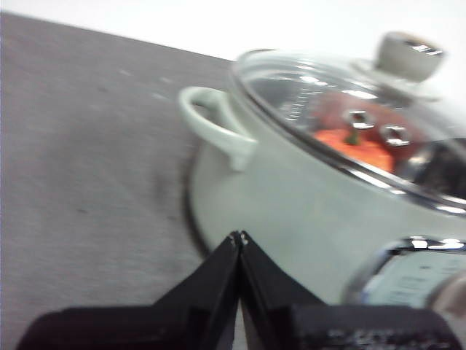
- Which side edge of the image is the orange pumpkin @ column 358, row 147 not close to, left or right?
= left
- Scanning the photo from top to bottom, which of the steamer @ column 292, row 211 or the orange pumpkin @ column 358, row 147 would you reach first?
= the orange pumpkin
- Starting a slow upward pan at the bottom of the picture, which would a viewer see before the other: the steamer @ column 292, row 211 or the orange pumpkin @ column 358, row 147?
= the steamer
